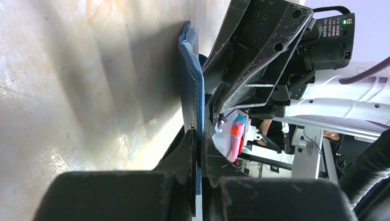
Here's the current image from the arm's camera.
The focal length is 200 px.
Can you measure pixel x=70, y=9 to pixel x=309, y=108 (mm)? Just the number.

415

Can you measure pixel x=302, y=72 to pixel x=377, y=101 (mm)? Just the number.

134

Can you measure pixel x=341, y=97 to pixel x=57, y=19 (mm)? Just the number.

387

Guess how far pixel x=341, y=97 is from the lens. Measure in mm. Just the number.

329

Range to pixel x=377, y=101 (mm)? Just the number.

311

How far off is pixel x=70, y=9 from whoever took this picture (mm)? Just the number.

97

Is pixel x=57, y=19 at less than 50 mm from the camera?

No

